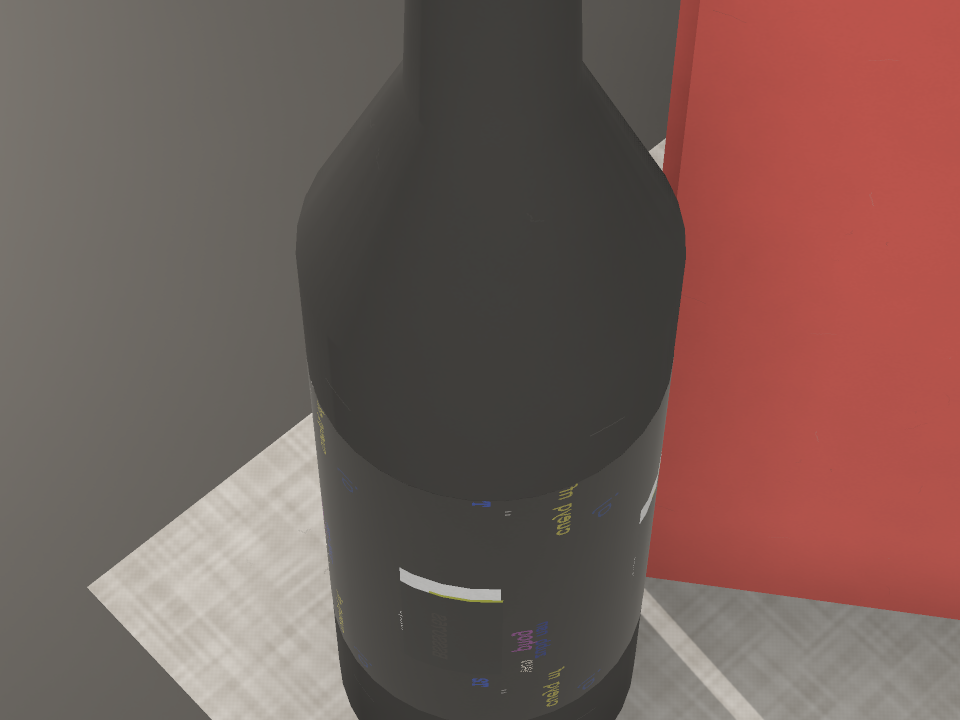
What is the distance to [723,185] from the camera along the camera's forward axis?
0.510 metres

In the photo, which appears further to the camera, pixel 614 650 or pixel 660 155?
pixel 660 155

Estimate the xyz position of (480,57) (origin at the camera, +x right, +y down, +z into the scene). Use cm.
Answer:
(0.0, -5.0, 41.9)

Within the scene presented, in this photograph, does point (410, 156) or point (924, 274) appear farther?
point (924, 274)

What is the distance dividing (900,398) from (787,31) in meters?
0.128

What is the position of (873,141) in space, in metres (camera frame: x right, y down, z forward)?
(0.076, -0.042, 0.490)

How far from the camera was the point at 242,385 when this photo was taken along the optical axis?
69.1 centimetres

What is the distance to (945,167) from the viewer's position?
49.4 centimetres

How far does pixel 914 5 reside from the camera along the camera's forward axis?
455 mm

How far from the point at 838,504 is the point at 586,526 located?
0.363 ft

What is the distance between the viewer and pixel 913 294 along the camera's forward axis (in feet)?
1.746

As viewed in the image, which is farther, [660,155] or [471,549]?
[660,155]

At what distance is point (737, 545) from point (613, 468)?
137 millimetres

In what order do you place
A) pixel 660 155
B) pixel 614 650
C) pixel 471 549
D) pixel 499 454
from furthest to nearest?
pixel 660 155
pixel 614 650
pixel 471 549
pixel 499 454

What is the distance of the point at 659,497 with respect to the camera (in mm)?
623

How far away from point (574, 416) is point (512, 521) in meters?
0.038

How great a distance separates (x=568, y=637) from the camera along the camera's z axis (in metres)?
0.565

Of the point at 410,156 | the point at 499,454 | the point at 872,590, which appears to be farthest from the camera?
the point at 872,590

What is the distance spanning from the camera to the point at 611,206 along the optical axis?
1.506ft

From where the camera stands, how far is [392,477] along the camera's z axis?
1.655 ft

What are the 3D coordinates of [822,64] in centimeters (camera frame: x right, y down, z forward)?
(6.4, -5.5, 47.3)

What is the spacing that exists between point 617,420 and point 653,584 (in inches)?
6.83

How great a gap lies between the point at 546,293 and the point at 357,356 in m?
0.041
